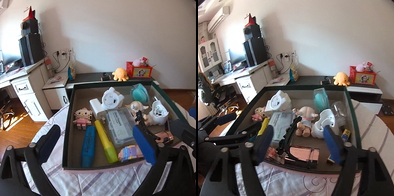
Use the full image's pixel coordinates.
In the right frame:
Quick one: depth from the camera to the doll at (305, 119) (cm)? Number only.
20.5
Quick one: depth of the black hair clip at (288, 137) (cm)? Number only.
15.2
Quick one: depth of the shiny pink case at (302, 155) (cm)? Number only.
12.1
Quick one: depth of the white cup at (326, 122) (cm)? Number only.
16.9
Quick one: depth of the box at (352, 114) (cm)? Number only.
16.6
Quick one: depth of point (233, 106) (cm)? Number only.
163.7
